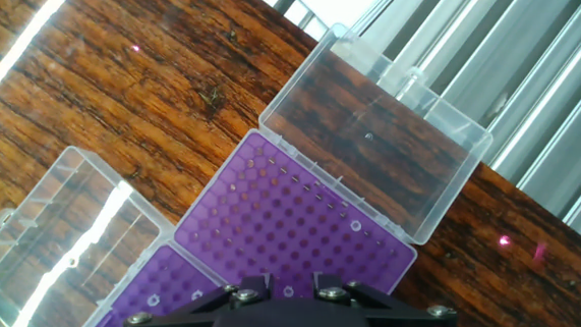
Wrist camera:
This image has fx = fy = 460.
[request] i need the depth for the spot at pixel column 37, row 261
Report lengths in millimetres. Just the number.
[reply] 316
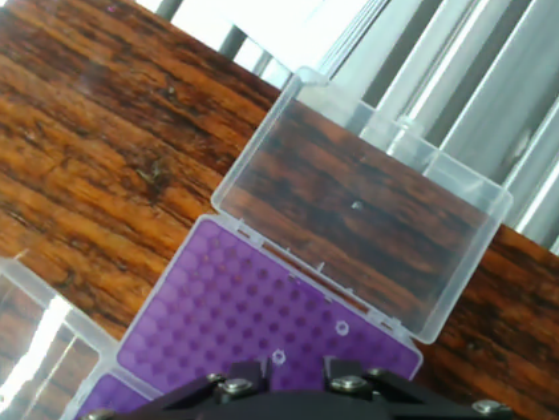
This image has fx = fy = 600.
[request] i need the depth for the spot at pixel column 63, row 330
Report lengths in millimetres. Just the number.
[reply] 332
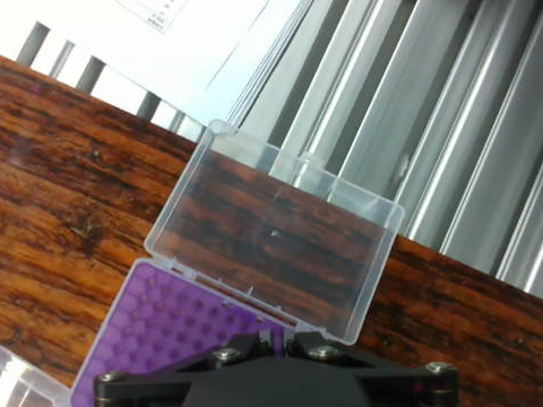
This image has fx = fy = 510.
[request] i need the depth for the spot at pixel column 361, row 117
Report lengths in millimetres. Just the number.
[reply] 323
